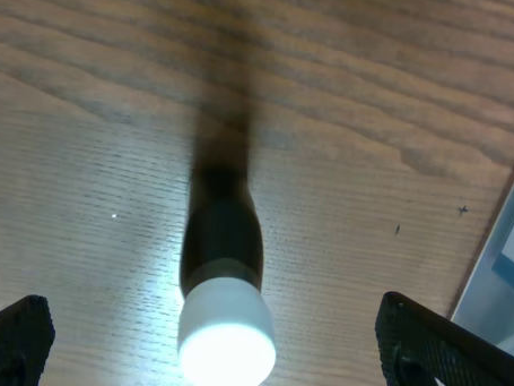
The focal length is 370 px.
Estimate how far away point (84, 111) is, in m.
0.197
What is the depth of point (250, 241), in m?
0.139
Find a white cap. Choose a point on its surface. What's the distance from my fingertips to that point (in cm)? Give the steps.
Where the fingertips would meet: pixel (200, 312), depth ≈ 9.5 cm
White cap: pixel (226, 336), depth ≈ 10.6 cm
Forward = object depth - fingertip depth = 10.6 - 9.5 = 1.1 cm
Right of the fingertips ≈ 0.7 cm
Down from the fingertips ≈ 1.1 cm
Total distance = sqrt(forward^2 + right^2 + down^2) = sqrt(1.1^2 + 0.7^2 + 1.1^2) = 1.7 cm
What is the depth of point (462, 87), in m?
0.192
